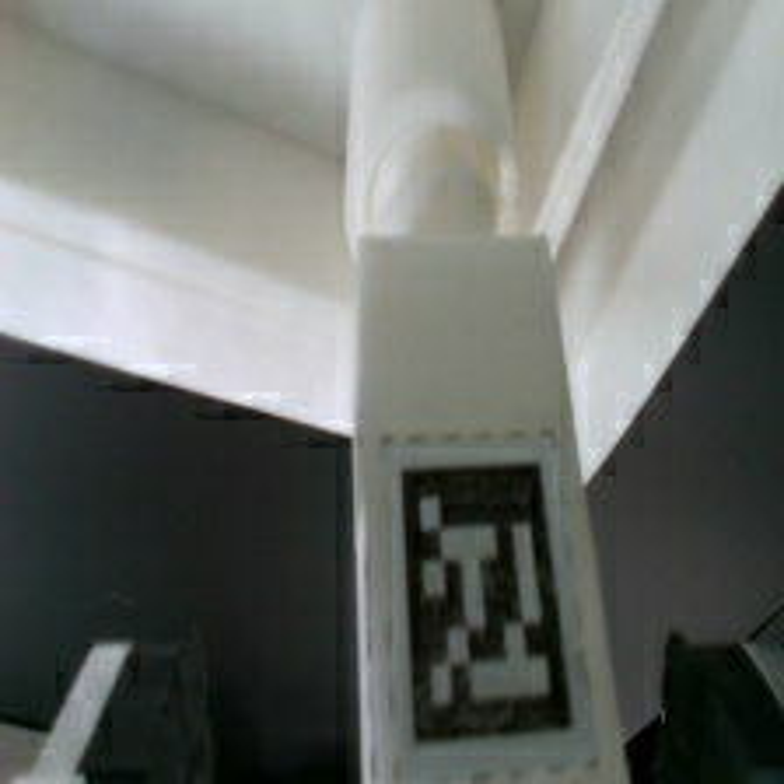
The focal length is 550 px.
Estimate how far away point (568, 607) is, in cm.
7.3
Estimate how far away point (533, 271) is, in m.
0.087
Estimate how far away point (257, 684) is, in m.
0.290
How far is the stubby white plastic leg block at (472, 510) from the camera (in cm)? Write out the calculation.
Actual size ≈ 3.1 cm
Edges: (360, 514), (584, 508)
Size in pixels = √((584 - 360)² + (514 - 508)²) = 224 px
Depth = focal length · actual size / size in pixels = 550 · 3.1 / 224 = 7.6 cm
